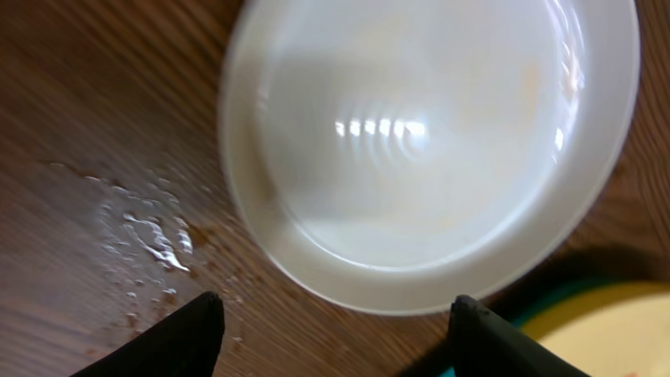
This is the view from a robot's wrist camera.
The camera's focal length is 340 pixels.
| Own-frame vertical end effector shift toward the white plate near (426, 114) | up |
| the white plate near (426, 114) camera depth | 0.166m |
| the white plate near (426, 114) sideways distance from gripper | 0.044m right |
